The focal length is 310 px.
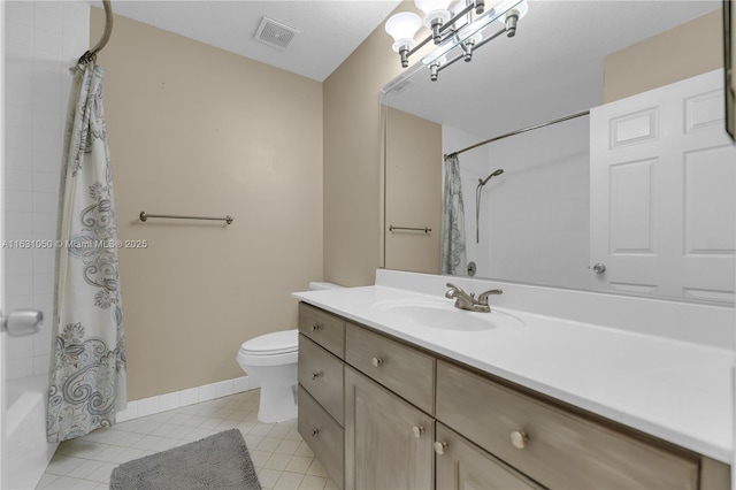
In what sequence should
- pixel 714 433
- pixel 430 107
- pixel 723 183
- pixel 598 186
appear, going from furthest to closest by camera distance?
1. pixel 430 107
2. pixel 598 186
3. pixel 723 183
4. pixel 714 433

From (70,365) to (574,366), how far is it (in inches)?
79.8

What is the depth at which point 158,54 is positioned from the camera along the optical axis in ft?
6.21

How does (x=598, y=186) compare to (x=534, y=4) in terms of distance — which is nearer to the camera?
(x=598, y=186)

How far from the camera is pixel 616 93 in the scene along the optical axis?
0.89 metres

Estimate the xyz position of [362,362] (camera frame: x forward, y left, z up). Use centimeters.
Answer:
(105, 2, -40)

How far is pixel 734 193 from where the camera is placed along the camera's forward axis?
683 millimetres

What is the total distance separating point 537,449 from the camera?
57 centimetres

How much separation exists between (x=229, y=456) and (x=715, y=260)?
75.6 inches

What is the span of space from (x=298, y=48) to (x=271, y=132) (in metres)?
0.57

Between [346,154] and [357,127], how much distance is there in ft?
0.66

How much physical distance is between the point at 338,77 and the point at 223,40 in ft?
2.52

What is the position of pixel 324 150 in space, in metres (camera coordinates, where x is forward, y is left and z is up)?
(2.45, 0.34, 0.75)

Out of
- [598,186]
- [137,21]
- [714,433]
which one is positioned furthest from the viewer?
[137,21]

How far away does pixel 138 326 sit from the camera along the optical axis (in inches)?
72.7

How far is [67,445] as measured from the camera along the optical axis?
1.57 metres

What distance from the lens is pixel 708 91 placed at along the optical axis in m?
0.73

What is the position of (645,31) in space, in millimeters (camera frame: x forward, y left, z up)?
(835, -746, 573)

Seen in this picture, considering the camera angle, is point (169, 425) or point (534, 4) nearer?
point (534, 4)

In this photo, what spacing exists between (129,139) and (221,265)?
894mm

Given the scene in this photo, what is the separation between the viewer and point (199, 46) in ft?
6.63

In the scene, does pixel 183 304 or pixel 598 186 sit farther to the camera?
pixel 183 304

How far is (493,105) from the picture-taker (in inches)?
49.1
